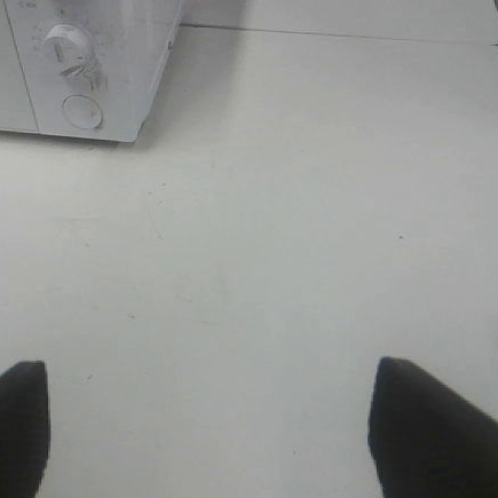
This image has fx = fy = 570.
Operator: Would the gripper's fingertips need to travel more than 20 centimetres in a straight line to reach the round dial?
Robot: Yes.
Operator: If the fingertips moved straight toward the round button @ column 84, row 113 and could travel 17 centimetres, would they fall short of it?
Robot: Yes.
